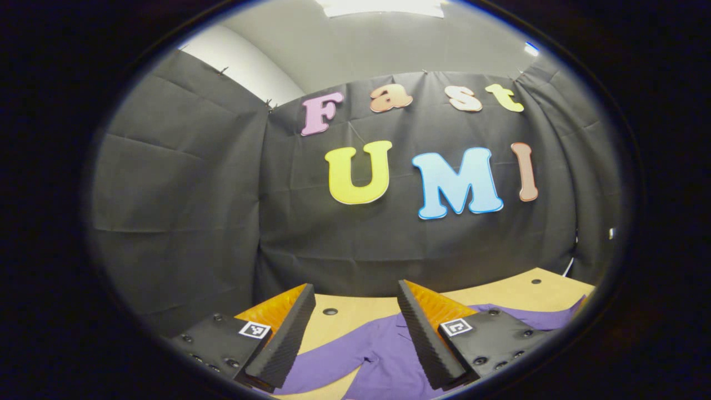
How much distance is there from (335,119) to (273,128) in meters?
0.586

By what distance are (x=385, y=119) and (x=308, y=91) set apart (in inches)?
122.54

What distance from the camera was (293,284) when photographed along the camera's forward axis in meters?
0.928

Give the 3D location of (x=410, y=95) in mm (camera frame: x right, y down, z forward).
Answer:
(347, -770, 895)

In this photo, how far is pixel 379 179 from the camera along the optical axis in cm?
86.8

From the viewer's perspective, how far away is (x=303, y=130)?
113.2 centimetres

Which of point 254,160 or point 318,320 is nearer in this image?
point 318,320

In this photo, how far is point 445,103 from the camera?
785mm

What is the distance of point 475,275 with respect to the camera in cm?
61.9

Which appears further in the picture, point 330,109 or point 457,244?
point 330,109

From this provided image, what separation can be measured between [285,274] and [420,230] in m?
0.836

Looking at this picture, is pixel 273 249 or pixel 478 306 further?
pixel 273 249

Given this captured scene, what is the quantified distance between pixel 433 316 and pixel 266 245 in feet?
3.850

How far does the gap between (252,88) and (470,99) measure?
8.287 feet

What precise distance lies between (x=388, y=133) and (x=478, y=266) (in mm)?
906

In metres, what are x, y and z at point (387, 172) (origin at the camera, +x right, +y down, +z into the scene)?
(0.159, -0.171, 0.859)

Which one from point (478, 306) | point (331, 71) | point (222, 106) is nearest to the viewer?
point (478, 306)

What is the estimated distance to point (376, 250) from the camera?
795 millimetres

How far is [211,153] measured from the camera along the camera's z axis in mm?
797

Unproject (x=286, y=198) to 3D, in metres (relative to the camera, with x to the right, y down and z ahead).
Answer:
(-0.429, -0.034, 1.046)

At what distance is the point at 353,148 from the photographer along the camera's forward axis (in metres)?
0.965

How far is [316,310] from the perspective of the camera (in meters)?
0.575

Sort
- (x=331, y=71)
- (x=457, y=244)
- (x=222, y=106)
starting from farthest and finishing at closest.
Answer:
(x=331, y=71) → (x=222, y=106) → (x=457, y=244)
